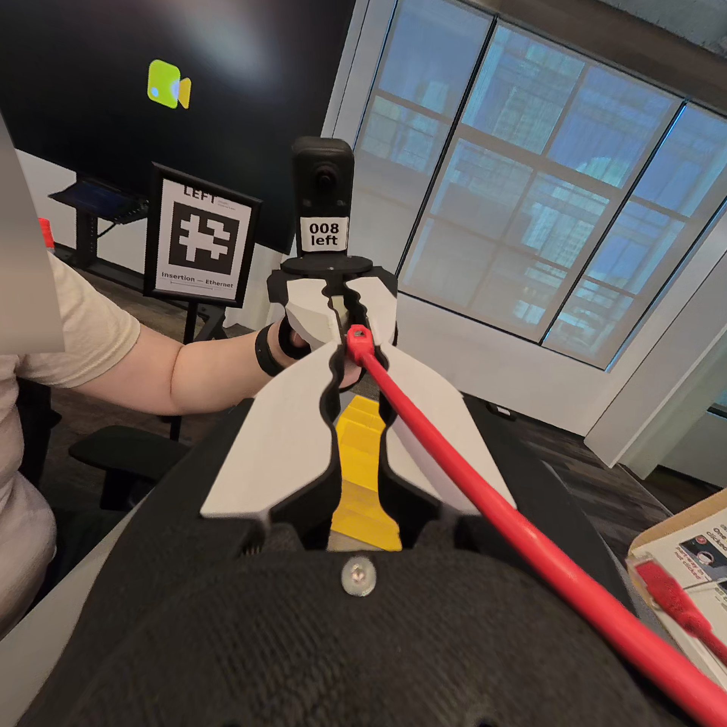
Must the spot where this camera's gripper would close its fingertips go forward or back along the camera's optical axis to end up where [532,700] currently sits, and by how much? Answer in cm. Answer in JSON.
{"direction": "back", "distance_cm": 10.7}

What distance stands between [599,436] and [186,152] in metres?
3.91

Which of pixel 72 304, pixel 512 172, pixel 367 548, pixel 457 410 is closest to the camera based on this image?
pixel 457 410

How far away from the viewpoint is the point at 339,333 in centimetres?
15.4

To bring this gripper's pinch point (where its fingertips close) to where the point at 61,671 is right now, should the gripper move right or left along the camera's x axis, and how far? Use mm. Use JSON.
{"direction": "left", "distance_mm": 42}

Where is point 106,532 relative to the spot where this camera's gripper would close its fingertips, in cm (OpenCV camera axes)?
(-36.6, 24.8, 29.1)

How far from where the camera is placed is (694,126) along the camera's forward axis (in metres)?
2.33

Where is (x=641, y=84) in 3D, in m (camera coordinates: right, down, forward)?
(2.066, -2.072, 2.263)

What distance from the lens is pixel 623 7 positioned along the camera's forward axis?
1.66 meters

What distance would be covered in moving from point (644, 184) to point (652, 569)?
3.39m

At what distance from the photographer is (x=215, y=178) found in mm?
1289

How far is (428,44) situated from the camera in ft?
7.45

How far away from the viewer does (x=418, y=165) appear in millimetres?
2546

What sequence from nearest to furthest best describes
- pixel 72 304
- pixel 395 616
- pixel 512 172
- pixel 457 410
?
1. pixel 395 616
2. pixel 457 410
3. pixel 72 304
4. pixel 512 172

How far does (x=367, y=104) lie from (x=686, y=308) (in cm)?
321.7

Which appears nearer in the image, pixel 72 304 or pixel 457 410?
pixel 457 410

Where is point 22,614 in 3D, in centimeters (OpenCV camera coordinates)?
(-36.2, 26.7, 32.4)

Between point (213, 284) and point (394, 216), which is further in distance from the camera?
point (394, 216)

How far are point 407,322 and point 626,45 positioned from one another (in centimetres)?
244.0

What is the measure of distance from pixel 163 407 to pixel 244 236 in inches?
22.89

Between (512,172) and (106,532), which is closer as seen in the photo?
(106,532)

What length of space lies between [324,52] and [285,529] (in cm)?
157.3

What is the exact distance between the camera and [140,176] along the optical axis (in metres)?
1.31

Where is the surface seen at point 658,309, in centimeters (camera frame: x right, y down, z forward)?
(263.2, -47.8, 272.0)

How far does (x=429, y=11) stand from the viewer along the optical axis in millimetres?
2204

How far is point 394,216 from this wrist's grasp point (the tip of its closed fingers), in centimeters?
285.8

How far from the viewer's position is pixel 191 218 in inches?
29.58
